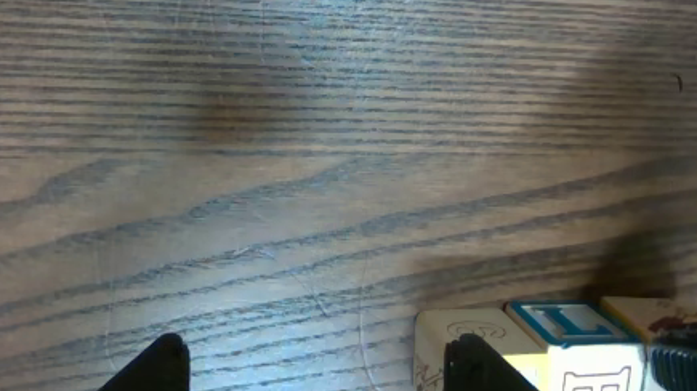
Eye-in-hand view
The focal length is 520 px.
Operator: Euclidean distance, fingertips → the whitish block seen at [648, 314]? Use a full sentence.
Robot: The Euclidean distance from the gripper fingertips to the whitish block seen at [648, 314] is 12.9 cm.
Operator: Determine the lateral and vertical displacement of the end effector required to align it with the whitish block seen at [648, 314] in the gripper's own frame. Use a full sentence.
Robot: In gripper coordinates, pointing the fingers straight at the whitish block seen at [648, 314] calls for a shift of 10.8 cm to the right and 3.9 cm down.
